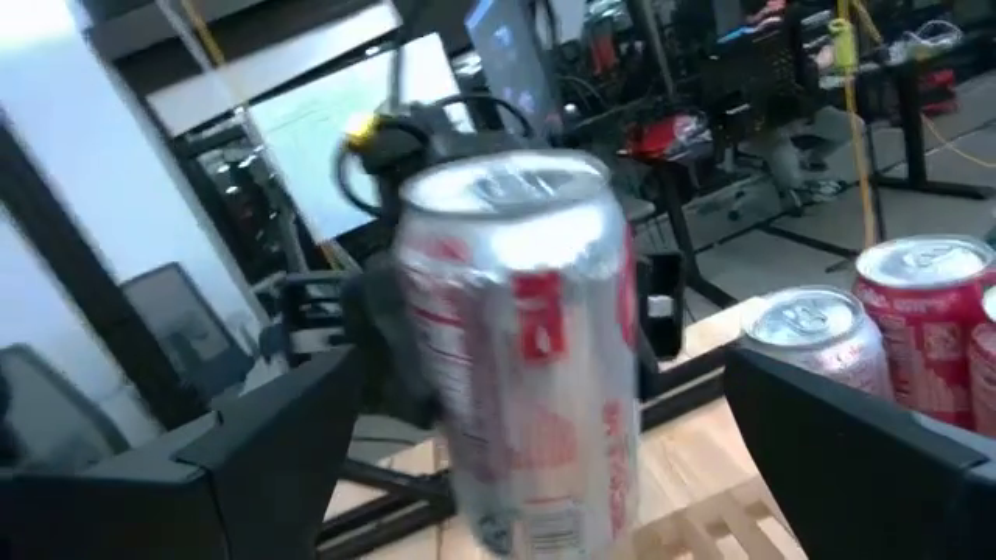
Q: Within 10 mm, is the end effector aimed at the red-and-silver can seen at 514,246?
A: no
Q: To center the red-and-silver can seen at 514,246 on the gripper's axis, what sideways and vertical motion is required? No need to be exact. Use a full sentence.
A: The sideways and vertical offset from the gripper's axis to the red-and-silver can seen at 514,246 is 9 mm left and 24 mm up.
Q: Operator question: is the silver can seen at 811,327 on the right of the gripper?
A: yes
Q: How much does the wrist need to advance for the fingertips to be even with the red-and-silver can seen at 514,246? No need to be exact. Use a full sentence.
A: Along the gripper's pointing direction, the red-and-silver can seen at 514,246 lies ahead of the fingertips by 11 mm.
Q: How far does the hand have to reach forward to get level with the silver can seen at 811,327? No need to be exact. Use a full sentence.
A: Depth-wise, along the approach, the silver can seen at 811,327 lies in front of the fingers by 123 mm.
